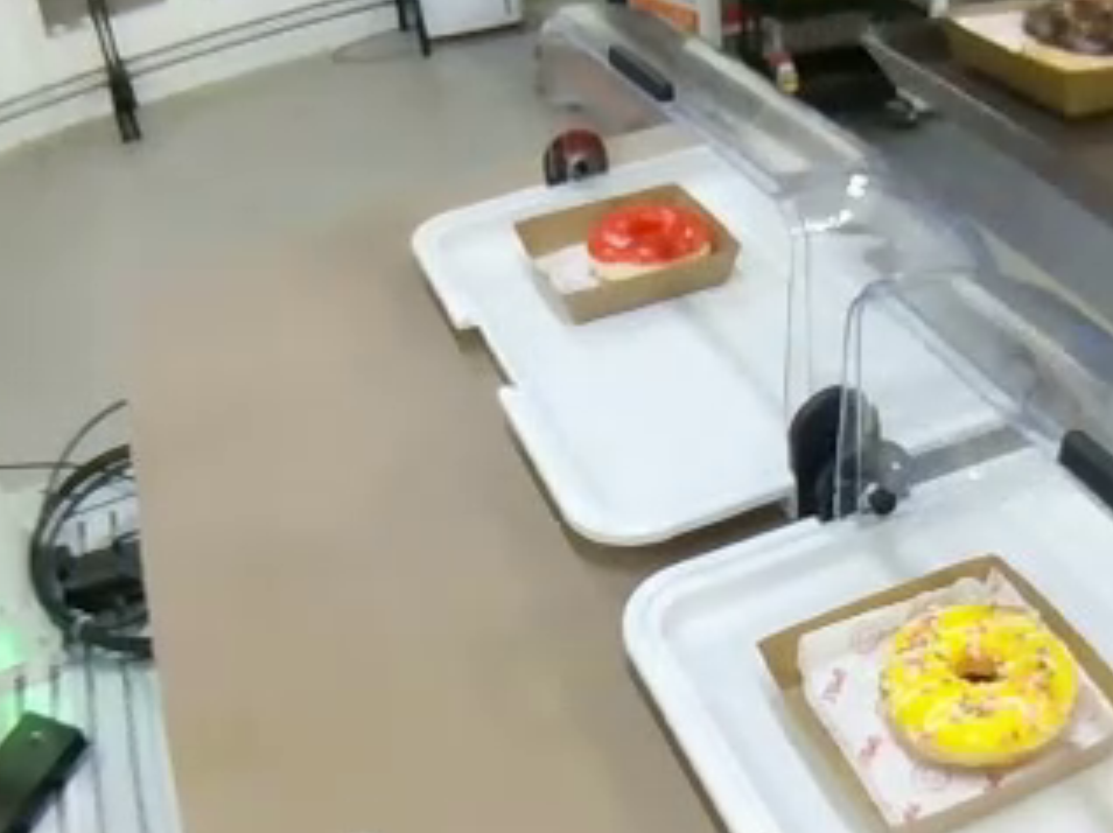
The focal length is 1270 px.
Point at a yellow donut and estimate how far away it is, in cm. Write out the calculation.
Pixel: (978, 680)
Edge pixels: (883, 687), (1076, 687)
Span in the image = 1076 - 883 = 193 px
Real span ~ 9.2 cm
Distance = focal length * real span / span in the image = 1270 * 9.2 / 193 = 60.5 cm
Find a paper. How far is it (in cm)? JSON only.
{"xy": [838, 659], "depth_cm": 63.0}
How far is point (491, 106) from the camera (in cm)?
364.3
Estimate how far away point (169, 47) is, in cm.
403.5
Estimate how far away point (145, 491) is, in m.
0.807
